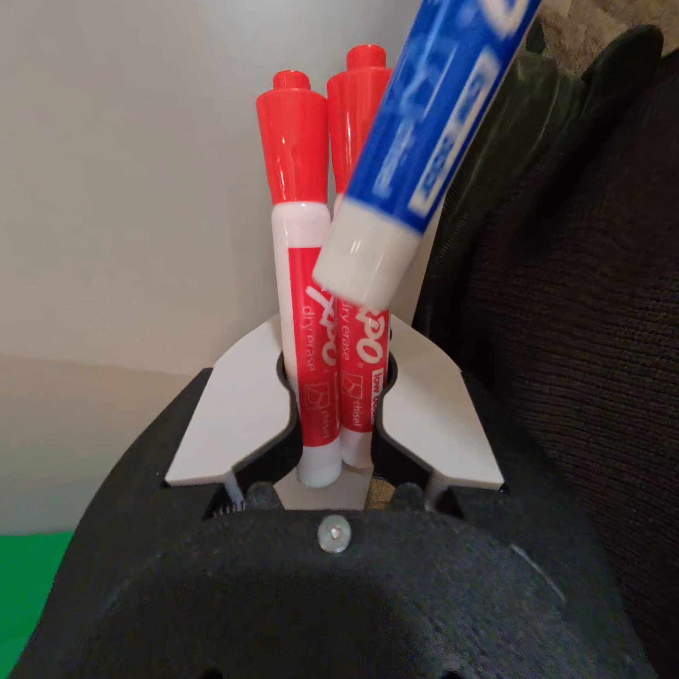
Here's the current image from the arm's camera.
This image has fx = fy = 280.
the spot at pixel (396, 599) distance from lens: 4.3 cm
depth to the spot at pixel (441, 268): 19.7 cm
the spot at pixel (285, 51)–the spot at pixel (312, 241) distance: 11.6 cm
